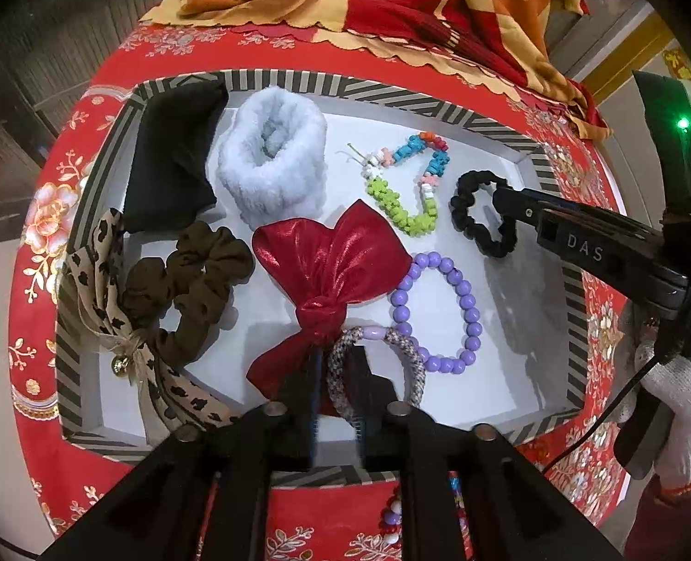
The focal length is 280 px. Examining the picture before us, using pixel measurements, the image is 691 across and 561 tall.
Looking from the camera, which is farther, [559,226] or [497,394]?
[497,394]

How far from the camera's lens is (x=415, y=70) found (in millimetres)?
230

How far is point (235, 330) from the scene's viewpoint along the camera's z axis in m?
0.14

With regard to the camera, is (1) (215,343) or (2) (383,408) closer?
(2) (383,408)

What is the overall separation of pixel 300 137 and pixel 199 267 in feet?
0.26

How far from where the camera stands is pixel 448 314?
167 mm

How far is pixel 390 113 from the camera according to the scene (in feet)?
0.60

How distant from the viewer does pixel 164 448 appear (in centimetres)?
5.3

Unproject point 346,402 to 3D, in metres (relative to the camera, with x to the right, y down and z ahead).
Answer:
(0.001, 0.056, 0.122)

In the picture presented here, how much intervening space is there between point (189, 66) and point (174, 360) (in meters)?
0.25

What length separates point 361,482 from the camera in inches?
3.99

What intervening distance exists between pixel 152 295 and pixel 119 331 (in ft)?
0.09

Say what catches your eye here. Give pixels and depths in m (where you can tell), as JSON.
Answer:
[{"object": "woven bracelet", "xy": [404, 346]}, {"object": "striped tray", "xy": [382, 86], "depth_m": 0.157}]

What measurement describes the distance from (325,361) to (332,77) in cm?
17.0

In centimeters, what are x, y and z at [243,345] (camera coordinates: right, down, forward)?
(-5.2, 3.3, 13.7)

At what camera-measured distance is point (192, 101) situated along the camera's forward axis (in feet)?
0.40

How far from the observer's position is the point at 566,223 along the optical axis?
94mm

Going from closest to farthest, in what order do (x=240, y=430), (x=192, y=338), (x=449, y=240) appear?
(x=240, y=430) → (x=192, y=338) → (x=449, y=240)
